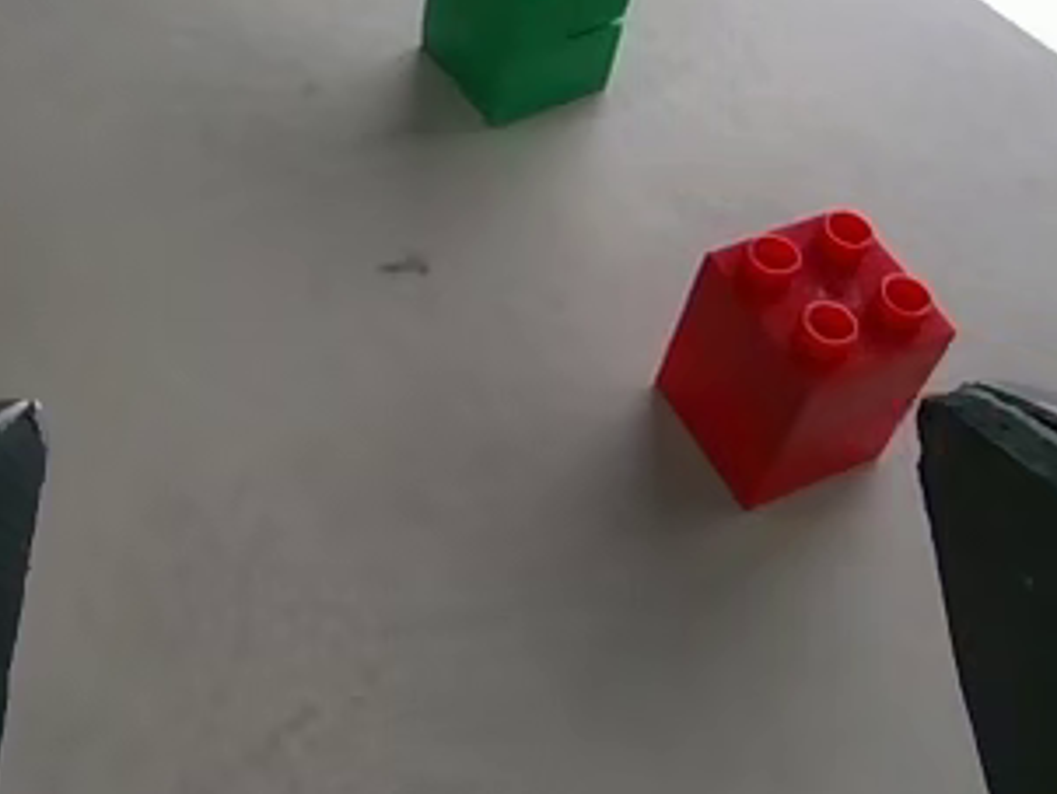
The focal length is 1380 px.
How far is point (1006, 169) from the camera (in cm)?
29.9
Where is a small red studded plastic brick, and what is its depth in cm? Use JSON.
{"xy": [803, 348], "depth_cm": 21.4}
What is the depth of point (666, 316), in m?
0.266
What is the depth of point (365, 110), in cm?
29.7
